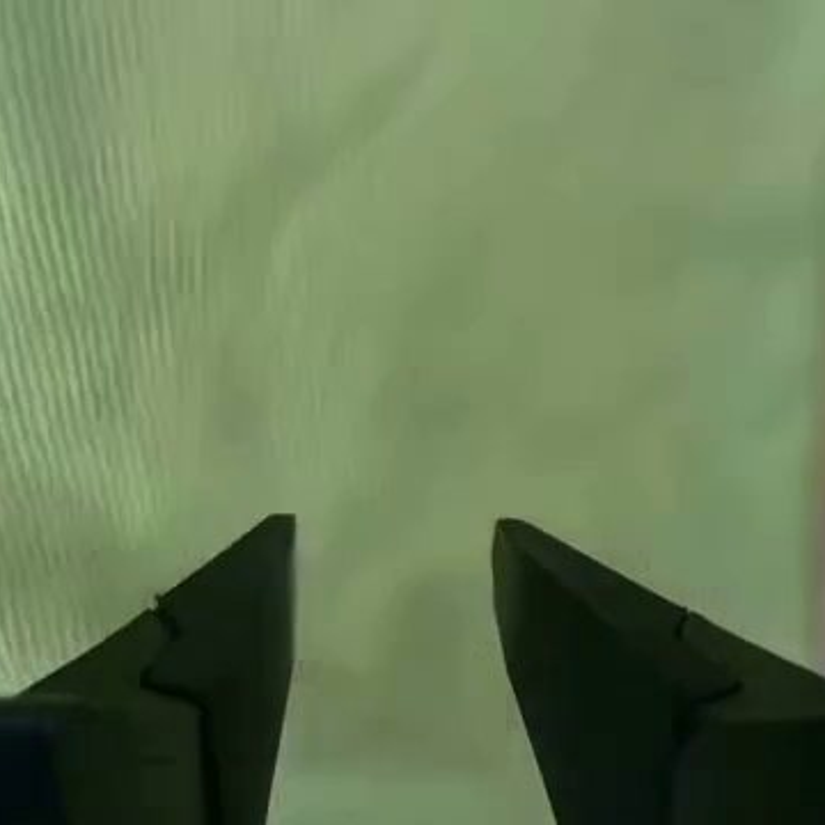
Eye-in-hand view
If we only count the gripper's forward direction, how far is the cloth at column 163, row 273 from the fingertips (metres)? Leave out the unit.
0.019
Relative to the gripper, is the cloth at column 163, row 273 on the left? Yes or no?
Yes
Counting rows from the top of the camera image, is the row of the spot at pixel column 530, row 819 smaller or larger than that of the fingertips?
Larger
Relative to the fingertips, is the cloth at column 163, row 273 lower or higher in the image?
Higher
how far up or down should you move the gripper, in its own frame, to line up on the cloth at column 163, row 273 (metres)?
up: 0.037
